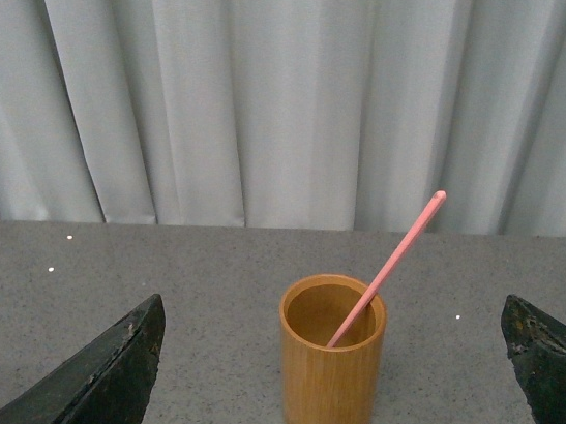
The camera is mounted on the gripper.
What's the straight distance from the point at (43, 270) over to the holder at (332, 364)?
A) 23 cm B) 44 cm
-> B)
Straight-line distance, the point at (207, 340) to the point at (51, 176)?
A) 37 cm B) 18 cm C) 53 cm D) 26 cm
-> A)
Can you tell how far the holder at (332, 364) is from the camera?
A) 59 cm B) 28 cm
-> B)
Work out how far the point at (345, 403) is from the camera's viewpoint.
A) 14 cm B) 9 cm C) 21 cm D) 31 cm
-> D)
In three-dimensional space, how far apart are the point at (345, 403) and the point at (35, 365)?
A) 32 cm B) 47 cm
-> A)
